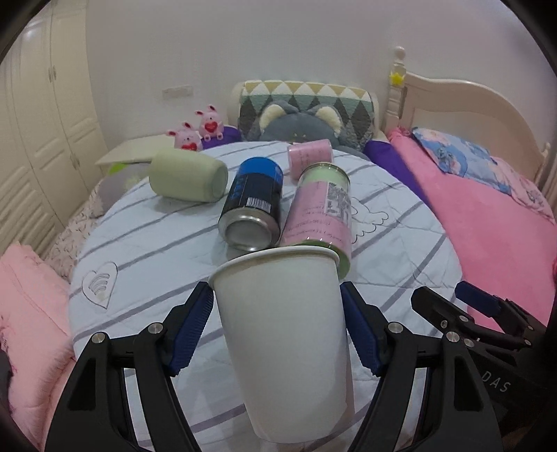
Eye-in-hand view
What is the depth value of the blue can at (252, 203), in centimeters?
roughly 20.3 cm
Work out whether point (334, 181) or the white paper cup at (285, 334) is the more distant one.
point (334, 181)
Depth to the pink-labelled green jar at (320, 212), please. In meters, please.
roughly 0.182 m
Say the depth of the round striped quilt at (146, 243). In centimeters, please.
roughly 23.9 cm
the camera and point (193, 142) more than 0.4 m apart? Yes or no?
yes
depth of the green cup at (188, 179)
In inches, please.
roughly 10.4 in
